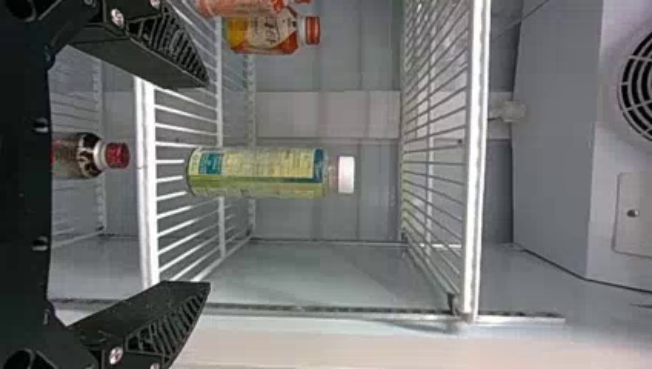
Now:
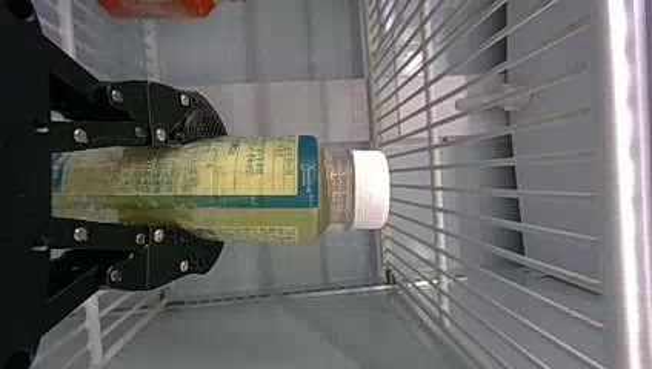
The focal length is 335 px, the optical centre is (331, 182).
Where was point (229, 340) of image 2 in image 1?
[292, 259]
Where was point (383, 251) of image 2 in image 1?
[401, 219]
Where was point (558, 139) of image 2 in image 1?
[539, 148]
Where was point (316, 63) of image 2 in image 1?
[364, 78]
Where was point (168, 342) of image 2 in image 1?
[256, 256]
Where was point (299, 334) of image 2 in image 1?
[335, 261]
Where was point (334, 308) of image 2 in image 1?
[360, 252]
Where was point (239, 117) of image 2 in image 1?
[306, 115]
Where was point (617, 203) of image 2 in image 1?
[470, 186]
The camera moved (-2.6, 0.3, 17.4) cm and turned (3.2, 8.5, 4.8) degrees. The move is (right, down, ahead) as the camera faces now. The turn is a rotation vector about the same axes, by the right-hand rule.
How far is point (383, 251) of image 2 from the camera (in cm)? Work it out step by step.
In image 1: (401, 219)
Lens distortion: small
Without the rotation = (401, 219) rotated by (-3.2, -8.5, -4.8) degrees = (354, 233)
Parallax in x = 354 − 383 = -29 px
Pixels from centre = 354 − 331 = 23 px
Depth = (focal length × move right − pixels from centre × move ahead) ÷ parallax = (335 × (-2.6) − 23 × 17.4) ÷ (-29) = (-871 − 400.2) ÷ (-29) = -1271.2 ÷ (-29) = 43.8 cm
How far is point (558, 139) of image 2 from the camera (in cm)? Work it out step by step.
In image 1: (539, 148)
Lens distortion: small
Without the rotation = (539, 148) rotated by (-3.2, -8.5, -4.8) degrees = (472, 155)
Parallax in x = 472 − 558 = -86 px
Pixels from centre = 472 − 331 = 141 px
Depth = (focal length × move right − pixels from centre × move ahead) ÷ parallax = (335 × (-2.6) − 141 × 17.4) ÷ (-86) = (-871 − 2453.4) ÷ (-86) = -3324.4 ÷ (-86) = 38.7 cm
